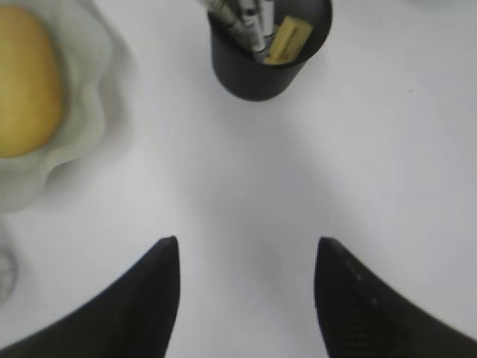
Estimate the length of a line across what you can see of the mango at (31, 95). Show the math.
Actual span ~ 10.5 cm
Edge pixels: (31, 14), (31, 151)
Span in the image = 151 - 14 = 137 px
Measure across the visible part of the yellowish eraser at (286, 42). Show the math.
Actual span ~ 2.2 cm
Edge pixels: (274, 37), (301, 49)
Span in the image = sqrt((301 - 274)**2 + (49 - 37)**2) = 30 px
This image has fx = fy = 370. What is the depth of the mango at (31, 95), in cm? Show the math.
Distance = focal length * actual span / span in the image = 370 * 10.5 / 137 = 28.4 cm
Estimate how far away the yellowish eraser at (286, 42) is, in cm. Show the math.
Distance = focal length * actual span / span in the image = 370 * 2.2 / 30 = 27.1 cm
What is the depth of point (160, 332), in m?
0.10
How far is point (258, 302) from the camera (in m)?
0.33
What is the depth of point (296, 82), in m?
0.34
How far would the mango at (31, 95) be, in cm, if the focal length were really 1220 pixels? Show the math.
Distance = focal length * actual span / span in the image = 1220 * 10.5 / 137 = 93.5 cm
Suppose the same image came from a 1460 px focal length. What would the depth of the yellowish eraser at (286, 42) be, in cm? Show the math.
Distance = focal length * actual span / span in the image = 1460 * 2.2 / 30 = 107.1 cm
